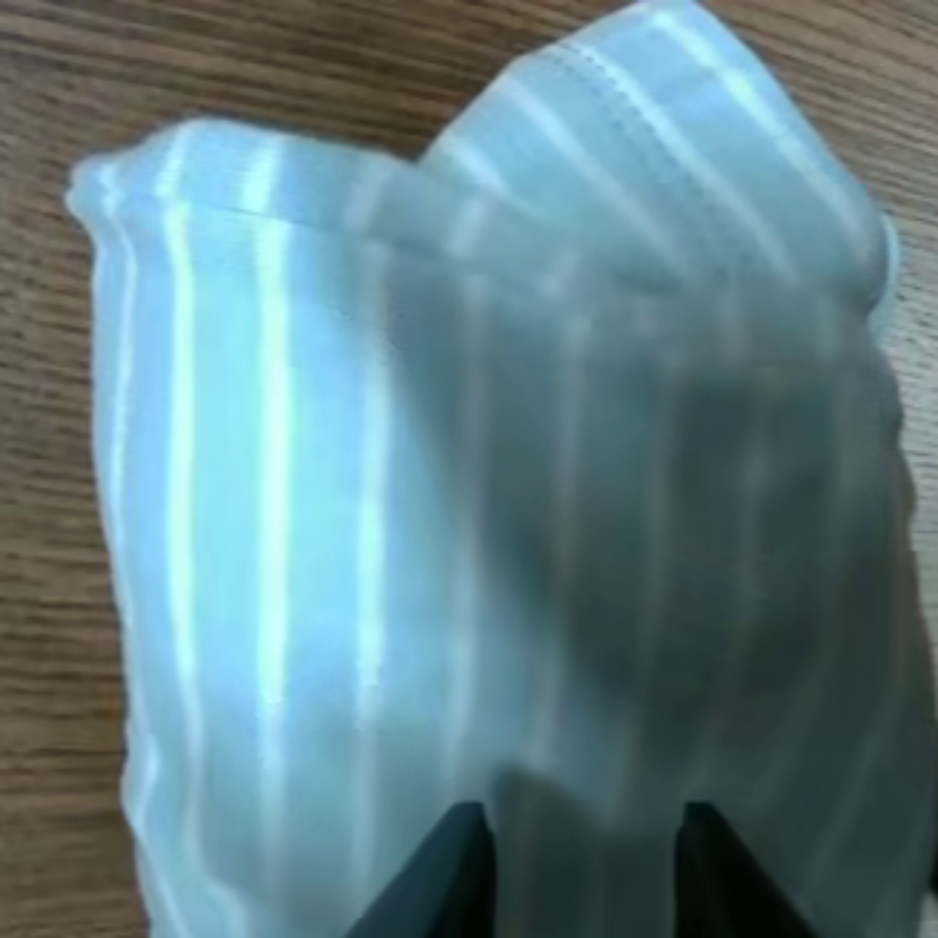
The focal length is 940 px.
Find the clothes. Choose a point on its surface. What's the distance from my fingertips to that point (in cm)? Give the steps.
Where the fingertips would meet: pixel (583, 848), depth ≈ 9.5 cm
Clothes: pixel (509, 486), depth ≈ 9.6 cm
Forward = object depth - fingertip depth = 9.6 - 9.5 = 0.1 cm
Right of the fingertips ≈ -0.8 cm
Down from the fingertips ≈ -3.7 cm
Distance = √(forward² + right² + down²) = √(0.1² + (-0.8)² + (-3.7)²) = 3.8 cm
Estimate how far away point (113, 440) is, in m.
0.100
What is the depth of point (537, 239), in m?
0.098
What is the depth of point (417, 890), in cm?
7.3
